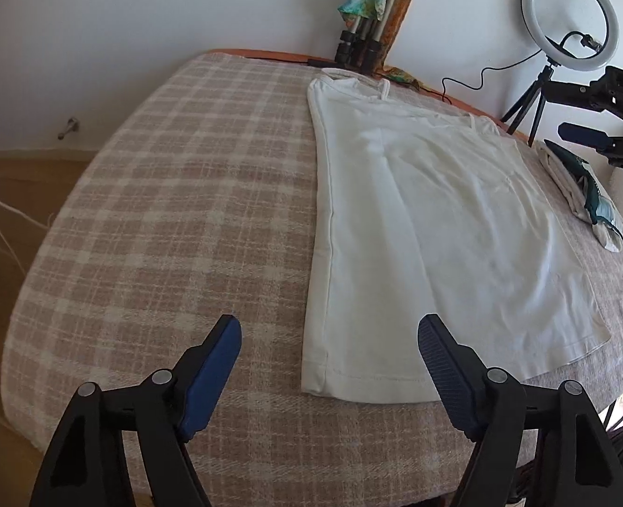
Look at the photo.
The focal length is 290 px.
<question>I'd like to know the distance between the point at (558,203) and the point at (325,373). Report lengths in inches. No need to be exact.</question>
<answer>19 in</answer>
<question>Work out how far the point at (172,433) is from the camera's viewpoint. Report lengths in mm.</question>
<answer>53 mm</answer>
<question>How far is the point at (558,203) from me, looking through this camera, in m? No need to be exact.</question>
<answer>0.35 m</answer>
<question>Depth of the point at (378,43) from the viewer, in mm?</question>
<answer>404 mm</answer>
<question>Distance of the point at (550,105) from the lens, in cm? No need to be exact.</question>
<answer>48 cm</answer>
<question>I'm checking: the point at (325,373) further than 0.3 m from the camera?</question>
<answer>nope</answer>
